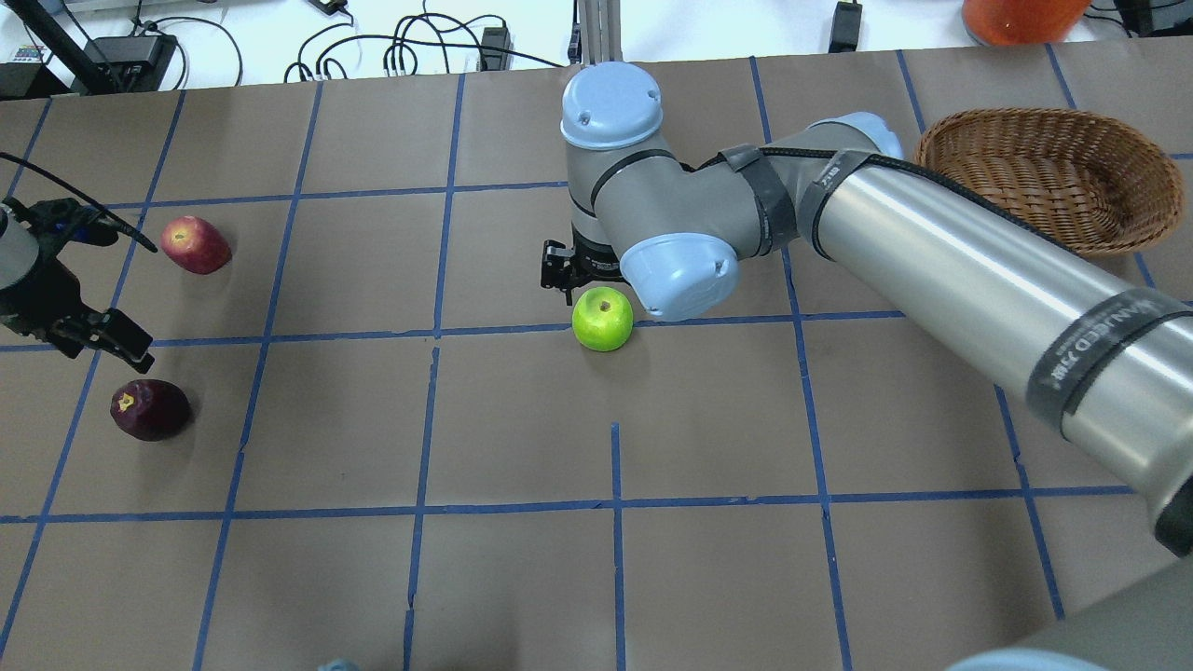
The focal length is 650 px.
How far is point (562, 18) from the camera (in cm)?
123.5
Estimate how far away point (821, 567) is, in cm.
74.5
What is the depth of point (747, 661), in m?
0.707
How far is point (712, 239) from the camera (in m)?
0.447
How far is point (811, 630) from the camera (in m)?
0.717
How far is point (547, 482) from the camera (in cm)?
80.0
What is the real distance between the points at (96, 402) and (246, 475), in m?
0.251
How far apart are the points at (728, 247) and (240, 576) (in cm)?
69.9
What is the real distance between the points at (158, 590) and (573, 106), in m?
0.747
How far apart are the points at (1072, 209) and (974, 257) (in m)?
0.727
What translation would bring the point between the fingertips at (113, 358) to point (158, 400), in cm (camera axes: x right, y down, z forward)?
0.9, 5.4, 6.3
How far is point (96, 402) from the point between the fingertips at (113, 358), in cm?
20.1
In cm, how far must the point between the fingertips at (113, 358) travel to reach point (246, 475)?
20.5
